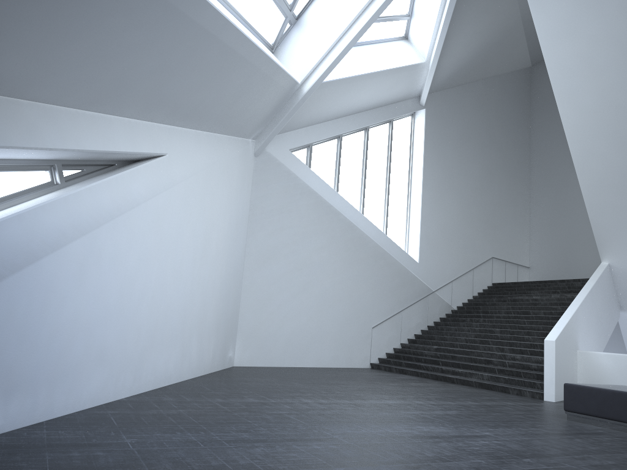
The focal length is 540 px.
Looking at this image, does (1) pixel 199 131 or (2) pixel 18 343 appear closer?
(2) pixel 18 343

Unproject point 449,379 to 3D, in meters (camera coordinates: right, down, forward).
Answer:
(3.52, 3.74, 14.03)

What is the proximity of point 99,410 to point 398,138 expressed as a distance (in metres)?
16.1

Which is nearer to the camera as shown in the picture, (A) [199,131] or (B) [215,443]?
(B) [215,443]

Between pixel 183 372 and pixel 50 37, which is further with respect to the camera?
pixel 183 372

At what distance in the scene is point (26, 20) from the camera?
448 cm

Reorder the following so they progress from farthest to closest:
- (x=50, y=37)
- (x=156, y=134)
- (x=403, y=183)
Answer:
(x=403, y=183)
(x=156, y=134)
(x=50, y=37)

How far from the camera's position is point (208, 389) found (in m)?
8.87

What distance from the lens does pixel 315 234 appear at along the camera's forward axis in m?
16.1

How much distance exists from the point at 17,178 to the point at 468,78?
19.5 meters

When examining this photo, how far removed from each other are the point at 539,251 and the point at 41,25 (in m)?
24.1

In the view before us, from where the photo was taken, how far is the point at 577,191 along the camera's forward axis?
23598 millimetres

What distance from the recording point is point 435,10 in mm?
14842

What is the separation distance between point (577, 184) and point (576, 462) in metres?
20.7

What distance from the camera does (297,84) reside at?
1314 cm

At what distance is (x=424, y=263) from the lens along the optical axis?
64.6ft

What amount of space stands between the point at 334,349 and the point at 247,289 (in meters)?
3.71

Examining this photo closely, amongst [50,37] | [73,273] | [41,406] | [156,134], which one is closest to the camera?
[50,37]

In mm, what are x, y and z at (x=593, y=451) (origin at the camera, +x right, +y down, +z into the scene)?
(3138, 2437, 6096)

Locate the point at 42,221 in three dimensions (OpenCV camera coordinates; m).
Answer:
(-2.65, -0.13, 5.31)

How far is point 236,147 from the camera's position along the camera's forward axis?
41.8 feet

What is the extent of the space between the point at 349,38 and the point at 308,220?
18.0ft

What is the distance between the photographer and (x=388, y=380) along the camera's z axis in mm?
13307
